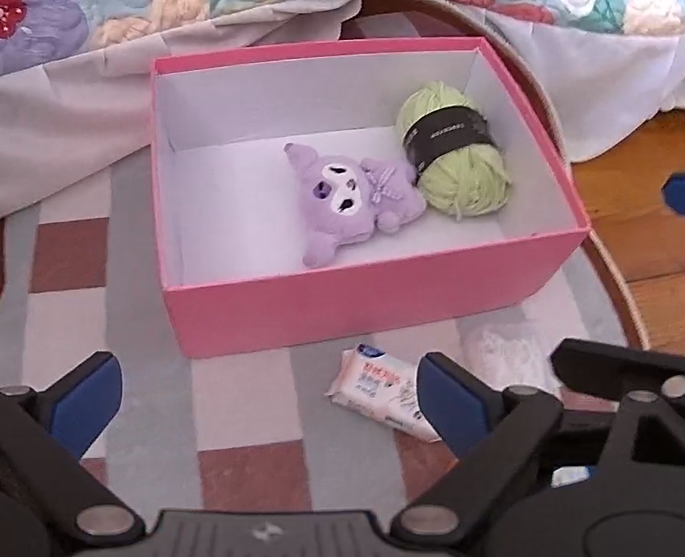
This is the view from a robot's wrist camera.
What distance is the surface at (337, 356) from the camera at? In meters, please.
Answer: 0.403 meters, roughly.
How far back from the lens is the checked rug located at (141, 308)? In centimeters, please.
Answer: Roughly 39.7 centimeters.
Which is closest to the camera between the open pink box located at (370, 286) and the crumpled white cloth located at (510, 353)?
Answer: Pretty sure it's the open pink box.
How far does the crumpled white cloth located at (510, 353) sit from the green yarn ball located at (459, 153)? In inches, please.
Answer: I'd say 6.3 inches.
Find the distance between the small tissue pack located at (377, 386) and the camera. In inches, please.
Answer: Depth: 14.6 inches.
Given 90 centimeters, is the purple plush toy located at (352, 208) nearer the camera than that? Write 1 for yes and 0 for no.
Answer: 1
